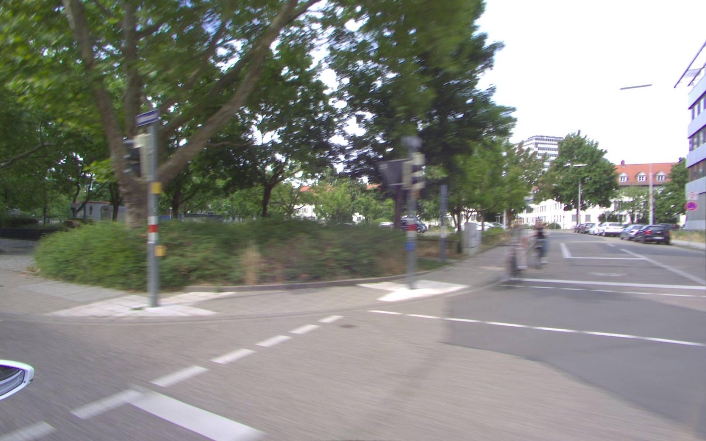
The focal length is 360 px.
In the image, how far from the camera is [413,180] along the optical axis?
8328 millimetres

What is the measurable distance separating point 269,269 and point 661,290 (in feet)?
30.6

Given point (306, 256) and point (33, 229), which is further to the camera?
point (33, 229)

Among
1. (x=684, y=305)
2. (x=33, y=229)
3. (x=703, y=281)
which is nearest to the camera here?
(x=684, y=305)

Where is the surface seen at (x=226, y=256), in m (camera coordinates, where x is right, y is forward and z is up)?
(-3.20, 9.11, -0.71)

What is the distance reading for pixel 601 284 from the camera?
31.5 feet

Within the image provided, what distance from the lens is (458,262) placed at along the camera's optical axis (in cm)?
1453

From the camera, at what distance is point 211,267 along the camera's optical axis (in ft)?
27.1

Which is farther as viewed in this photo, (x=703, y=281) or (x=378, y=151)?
(x=378, y=151)

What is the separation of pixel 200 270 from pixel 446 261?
8.56m

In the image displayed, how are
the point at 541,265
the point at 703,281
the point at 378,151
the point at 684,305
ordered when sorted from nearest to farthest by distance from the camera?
the point at 684,305
the point at 703,281
the point at 541,265
the point at 378,151

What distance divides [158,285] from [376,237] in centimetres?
584

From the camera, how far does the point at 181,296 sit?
7765 mm

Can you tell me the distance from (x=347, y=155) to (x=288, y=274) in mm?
11957

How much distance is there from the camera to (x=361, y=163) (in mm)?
19002

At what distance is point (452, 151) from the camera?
1737 centimetres

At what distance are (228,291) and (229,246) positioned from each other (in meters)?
1.85

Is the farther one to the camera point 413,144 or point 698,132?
point 698,132

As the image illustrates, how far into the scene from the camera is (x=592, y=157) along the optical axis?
68.0 metres

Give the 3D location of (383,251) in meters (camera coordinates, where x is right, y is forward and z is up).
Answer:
(0.84, 10.15, -0.65)

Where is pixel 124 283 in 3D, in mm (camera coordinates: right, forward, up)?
(-5193, 8190, -1224)

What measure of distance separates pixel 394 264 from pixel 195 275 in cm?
521

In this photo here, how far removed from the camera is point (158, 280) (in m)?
6.96
